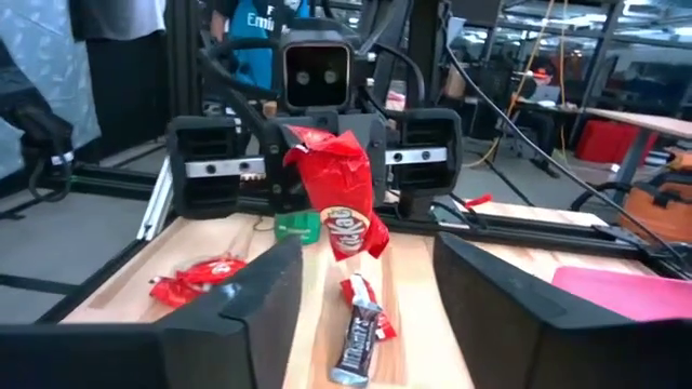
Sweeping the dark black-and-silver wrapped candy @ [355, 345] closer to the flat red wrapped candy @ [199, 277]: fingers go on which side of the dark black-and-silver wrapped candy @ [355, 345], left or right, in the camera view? right
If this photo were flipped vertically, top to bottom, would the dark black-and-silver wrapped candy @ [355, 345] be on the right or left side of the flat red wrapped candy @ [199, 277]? right
